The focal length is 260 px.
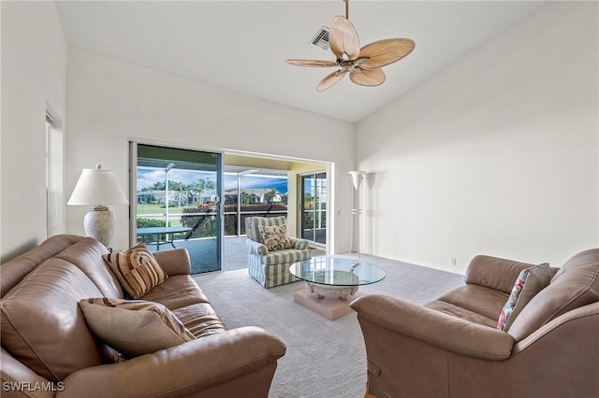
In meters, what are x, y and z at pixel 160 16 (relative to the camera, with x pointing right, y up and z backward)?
(-1.46, 1.93, -2.76)

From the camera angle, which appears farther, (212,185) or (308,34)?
(212,185)

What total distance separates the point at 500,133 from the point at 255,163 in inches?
216

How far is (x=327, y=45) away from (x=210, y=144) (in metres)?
2.17

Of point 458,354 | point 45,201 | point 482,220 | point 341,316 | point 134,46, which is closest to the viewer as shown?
point 458,354

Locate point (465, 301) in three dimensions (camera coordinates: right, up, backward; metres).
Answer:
(1.22, -0.75, -1.92)

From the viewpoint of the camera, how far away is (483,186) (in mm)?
4008

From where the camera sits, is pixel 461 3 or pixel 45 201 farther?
pixel 461 3

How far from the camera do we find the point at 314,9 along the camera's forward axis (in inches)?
115

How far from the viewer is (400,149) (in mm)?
5078

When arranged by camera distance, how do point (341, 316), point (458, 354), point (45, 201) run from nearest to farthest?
point (458, 354)
point (45, 201)
point (341, 316)

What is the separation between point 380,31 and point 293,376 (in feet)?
12.6

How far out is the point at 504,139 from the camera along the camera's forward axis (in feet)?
12.5

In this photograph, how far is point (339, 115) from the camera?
5500 mm

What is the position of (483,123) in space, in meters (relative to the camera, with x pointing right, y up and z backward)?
(2.81, 1.15, -4.00)

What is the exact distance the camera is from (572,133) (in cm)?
328

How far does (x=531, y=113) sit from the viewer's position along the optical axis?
3584mm

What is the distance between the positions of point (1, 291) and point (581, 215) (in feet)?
16.7

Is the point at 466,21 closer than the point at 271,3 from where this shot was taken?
No

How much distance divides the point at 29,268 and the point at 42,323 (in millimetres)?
637

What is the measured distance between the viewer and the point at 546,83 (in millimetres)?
3459

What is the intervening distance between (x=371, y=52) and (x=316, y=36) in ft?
4.43

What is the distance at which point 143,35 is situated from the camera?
2998mm
